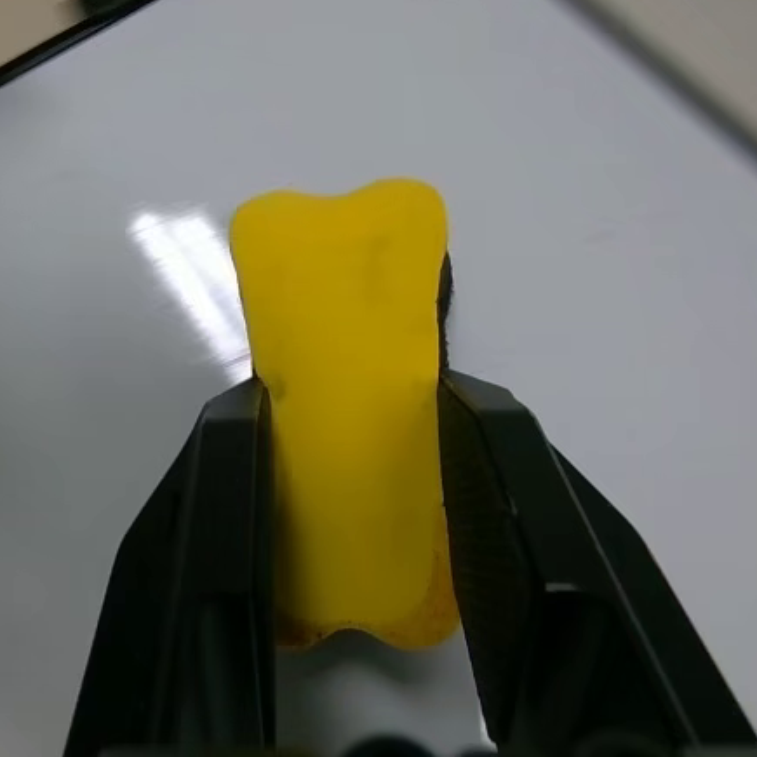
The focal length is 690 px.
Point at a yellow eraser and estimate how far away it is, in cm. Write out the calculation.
Position in the image: (336, 270)
Edges: (337, 197), (349, 626)
Size in the image = √((349 - 337)² + (626 - 197)²) = 429 px
Physical size ≈ 6.4 cm
Depth = focal length · physical size / size in the image = 690 · 6.4 / 429 = 10.3 cm
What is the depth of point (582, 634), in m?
0.06
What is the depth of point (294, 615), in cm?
9.3
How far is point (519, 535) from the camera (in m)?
0.07
